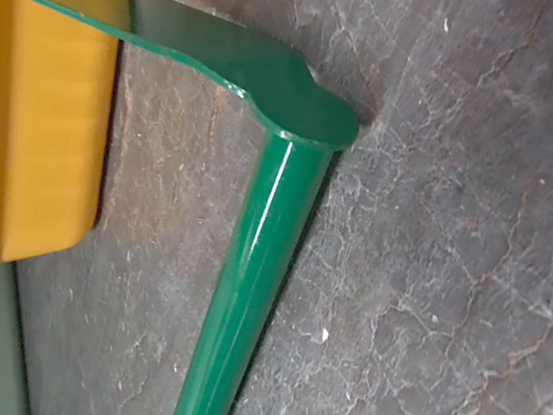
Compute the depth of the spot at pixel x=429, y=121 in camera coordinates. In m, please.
0.154 m

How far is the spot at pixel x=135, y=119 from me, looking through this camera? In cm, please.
34.0 cm

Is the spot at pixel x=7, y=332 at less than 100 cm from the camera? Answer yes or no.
yes

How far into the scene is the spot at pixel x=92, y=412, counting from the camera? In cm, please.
45.9 cm

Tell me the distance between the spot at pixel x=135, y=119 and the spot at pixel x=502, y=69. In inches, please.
9.8 in

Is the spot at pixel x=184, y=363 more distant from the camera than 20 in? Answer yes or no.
no

